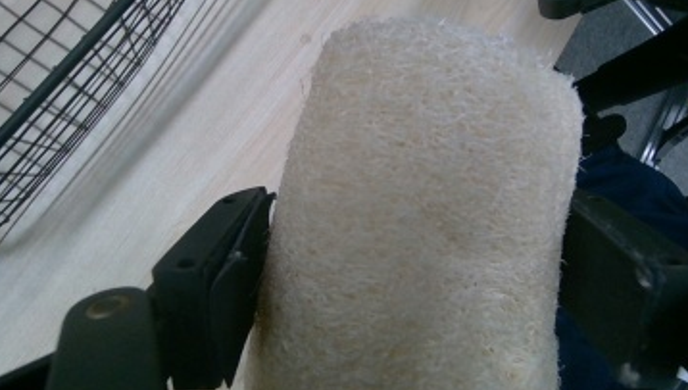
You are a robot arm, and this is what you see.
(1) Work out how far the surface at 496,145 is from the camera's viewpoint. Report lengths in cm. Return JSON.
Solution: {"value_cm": 7.3}
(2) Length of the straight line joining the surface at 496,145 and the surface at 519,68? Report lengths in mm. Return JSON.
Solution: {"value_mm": 16}
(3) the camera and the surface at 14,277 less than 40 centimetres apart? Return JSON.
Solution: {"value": true}
